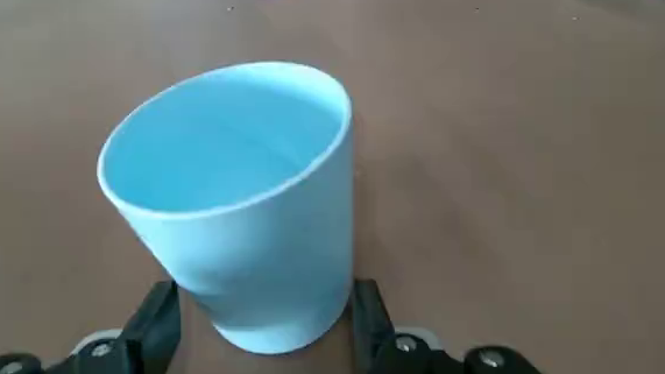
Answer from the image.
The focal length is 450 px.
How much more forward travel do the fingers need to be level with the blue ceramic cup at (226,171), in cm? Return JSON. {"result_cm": 2.0}
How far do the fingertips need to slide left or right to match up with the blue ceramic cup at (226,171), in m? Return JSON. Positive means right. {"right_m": -0.017}
